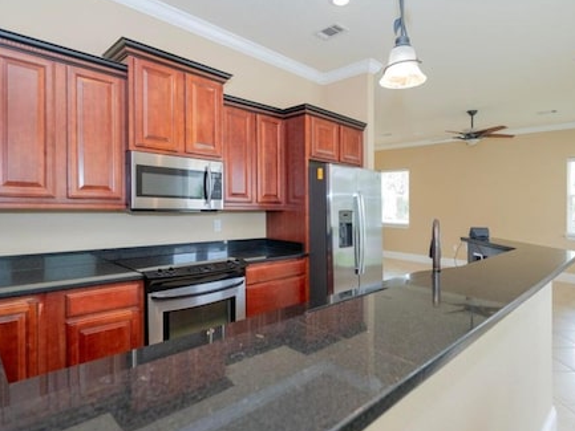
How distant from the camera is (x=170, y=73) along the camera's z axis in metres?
2.57

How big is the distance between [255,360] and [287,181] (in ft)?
9.31

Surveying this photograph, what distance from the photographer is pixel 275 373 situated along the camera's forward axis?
64cm

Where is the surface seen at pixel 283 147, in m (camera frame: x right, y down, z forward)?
(-0.04, -0.67, 3.48)

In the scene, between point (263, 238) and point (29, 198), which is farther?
point (263, 238)

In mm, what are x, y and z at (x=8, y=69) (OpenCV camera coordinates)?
(-1582, -830, 2040)

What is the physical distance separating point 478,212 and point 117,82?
275 inches

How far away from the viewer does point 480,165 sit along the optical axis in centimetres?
710

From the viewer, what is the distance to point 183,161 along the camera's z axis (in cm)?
266

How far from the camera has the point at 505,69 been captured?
12.8 feet

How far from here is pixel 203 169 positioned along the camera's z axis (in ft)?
9.10

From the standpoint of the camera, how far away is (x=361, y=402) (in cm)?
55

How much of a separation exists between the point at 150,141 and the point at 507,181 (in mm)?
6745

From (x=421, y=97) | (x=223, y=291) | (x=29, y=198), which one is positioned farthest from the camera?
(x=421, y=97)

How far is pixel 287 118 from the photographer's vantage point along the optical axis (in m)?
3.48

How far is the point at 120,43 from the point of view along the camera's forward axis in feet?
7.86

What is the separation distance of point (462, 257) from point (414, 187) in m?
1.86

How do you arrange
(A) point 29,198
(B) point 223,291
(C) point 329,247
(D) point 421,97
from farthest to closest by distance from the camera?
(D) point 421,97, (C) point 329,247, (B) point 223,291, (A) point 29,198

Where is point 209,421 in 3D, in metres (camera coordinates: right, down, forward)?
(-0.11, 0.29, 0.50)

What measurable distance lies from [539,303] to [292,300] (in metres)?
1.87

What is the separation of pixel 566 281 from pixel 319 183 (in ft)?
18.7

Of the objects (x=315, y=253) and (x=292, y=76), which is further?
(x=292, y=76)
